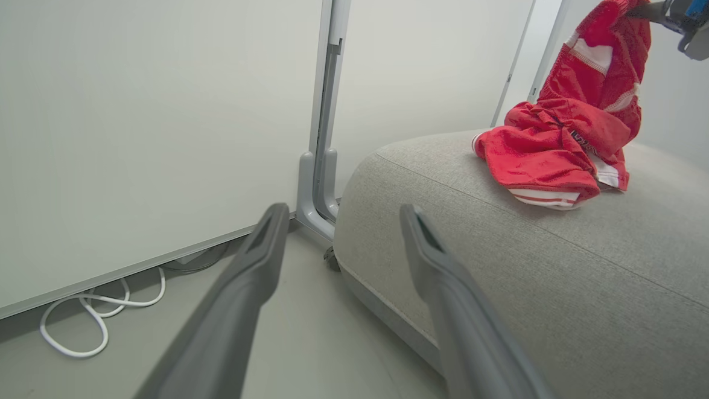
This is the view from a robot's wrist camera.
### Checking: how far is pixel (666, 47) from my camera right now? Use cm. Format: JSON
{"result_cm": 94.3}

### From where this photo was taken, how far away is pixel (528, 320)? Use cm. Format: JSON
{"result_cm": 31.9}

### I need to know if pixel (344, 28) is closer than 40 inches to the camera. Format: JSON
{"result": true}

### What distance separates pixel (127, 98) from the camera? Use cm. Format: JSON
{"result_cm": 41.9}

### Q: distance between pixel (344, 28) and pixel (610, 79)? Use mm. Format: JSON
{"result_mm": 498}

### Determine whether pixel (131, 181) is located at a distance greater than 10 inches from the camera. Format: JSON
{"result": true}

